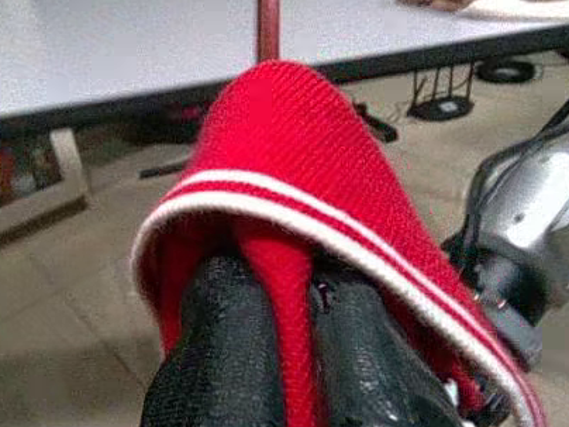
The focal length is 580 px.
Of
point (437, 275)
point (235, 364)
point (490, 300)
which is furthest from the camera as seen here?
point (490, 300)

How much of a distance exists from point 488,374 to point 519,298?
188mm

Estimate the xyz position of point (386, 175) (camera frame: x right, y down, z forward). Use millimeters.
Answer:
(16, -6, 96)

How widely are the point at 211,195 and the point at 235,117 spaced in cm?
2.2

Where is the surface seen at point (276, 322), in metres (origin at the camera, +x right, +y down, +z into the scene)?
(-0.001, 0.014, 0.071)

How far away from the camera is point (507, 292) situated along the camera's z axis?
0.840 feet

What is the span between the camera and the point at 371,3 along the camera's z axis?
0.633m

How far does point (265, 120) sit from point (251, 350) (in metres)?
0.039

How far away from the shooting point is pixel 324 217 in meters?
0.076

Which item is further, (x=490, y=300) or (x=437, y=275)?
(x=490, y=300)

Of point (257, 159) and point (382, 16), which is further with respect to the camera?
point (382, 16)

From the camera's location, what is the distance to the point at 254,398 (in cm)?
5.8

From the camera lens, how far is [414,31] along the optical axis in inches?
20.95

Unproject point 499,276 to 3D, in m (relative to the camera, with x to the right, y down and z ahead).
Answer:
(0.093, 0.028, 0.259)

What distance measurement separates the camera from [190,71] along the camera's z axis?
49.5 centimetres

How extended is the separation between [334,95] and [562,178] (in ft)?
0.682

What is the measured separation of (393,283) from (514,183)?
0.734 feet

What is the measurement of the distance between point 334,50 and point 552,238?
0.298 m

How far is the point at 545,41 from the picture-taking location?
51.9 cm

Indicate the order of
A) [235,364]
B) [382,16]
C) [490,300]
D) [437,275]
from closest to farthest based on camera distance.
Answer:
[235,364]
[437,275]
[490,300]
[382,16]

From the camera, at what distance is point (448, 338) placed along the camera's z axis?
0.080 meters

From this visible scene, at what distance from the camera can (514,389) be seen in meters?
0.085

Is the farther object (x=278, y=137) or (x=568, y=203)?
(x=568, y=203)
